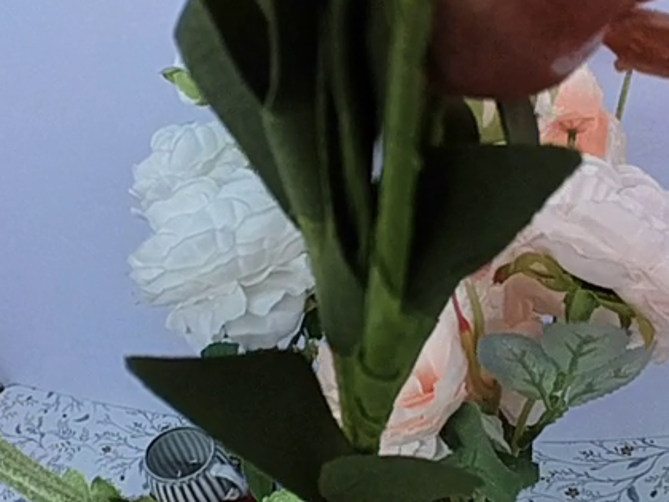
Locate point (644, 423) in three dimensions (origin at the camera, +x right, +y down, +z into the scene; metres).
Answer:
(0.366, 0.211, 0.553)

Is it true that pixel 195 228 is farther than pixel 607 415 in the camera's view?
No

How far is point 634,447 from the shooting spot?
553 millimetres

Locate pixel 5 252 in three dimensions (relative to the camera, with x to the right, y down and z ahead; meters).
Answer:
(-0.468, 0.009, 0.676)

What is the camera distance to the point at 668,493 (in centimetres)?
48.5

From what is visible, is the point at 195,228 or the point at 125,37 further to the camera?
the point at 125,37

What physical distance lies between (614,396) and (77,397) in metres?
0.779

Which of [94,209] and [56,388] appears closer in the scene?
[94,209]

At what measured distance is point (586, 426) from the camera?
22.58 inches

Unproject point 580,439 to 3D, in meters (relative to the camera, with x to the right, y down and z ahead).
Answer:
(0.295, 0.232, 0.586)

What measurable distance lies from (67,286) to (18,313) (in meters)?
0.149

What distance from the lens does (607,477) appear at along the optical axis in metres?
0.530

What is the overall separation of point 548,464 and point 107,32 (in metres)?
0.672

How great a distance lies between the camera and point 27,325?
0.745 metres

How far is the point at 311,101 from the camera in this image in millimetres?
57

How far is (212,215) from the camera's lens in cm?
17.1

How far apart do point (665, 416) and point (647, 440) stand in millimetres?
38

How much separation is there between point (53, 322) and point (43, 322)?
0.022m

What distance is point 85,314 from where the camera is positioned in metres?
0.690

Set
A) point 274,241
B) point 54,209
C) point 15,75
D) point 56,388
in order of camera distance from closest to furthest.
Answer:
point 274,241, point 15,75, point 54,209, point 56,388

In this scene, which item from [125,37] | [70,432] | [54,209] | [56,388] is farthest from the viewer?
[56,388]

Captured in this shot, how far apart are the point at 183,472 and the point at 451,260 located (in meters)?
0.585

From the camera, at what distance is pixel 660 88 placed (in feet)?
1.238
